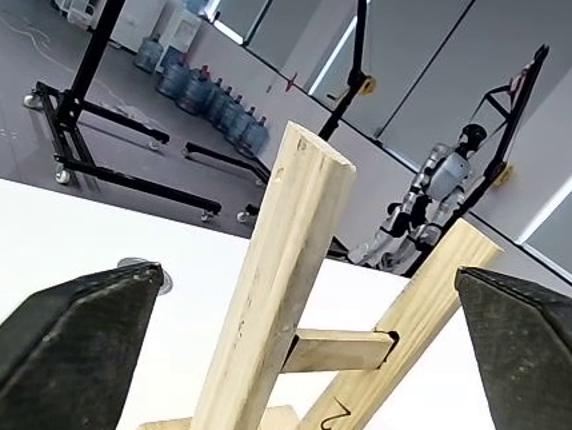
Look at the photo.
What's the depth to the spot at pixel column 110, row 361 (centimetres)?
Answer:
About 7.8 centimetres
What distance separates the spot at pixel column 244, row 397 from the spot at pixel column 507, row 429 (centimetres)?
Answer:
About 13.0 centimetres
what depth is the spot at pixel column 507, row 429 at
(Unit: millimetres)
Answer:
About 70 millimetres
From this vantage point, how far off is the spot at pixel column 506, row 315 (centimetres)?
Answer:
About 7.4 centimetres
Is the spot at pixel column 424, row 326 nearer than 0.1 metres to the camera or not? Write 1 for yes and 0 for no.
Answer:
0
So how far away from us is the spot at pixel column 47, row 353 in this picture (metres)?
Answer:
About 0.062 metres
